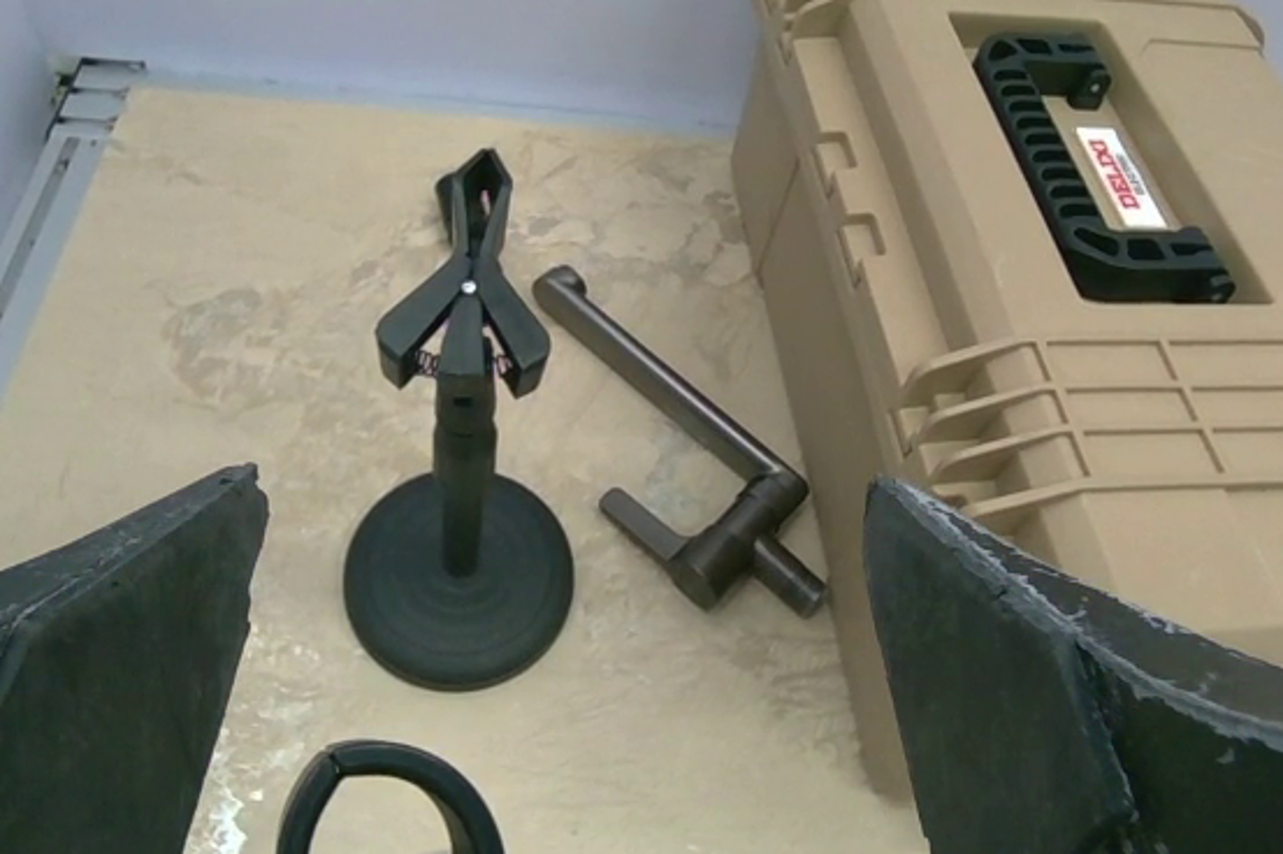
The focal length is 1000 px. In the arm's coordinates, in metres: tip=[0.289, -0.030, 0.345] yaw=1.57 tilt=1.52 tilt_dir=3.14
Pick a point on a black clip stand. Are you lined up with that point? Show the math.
Black clip stand: at (455, 565)
Spot straight below the gripper: below the image
Offset right in the image ≈ -0.029 m
Offset up in the image ≈ 0.130 m
Image right, in the arm's axes = (cos(yaw), sin(yaw)) = (cos(1.57), sin(1.57)) = (0.001, 1.000)
Image up, in the arm's axes = (-sin(yaw), cos(yaw)) = (-1.000, 0.001)
Move = offset right * image right + offset up * image up = -0.029 * (0.001, 1.000) + 0.130 * (-1.000, 0.001) = (-0.130, -0.029) m
Goal = tip + move = (0.289, -0.030) + (-0.130, -0.029) = (0.159, -0.059) m
Length of the move = sqrt((-0.130)^2 + (-0.029)^2) = 0.133 m
Lined up (within 0.02 m)? 0.133 >= 0.02, so no
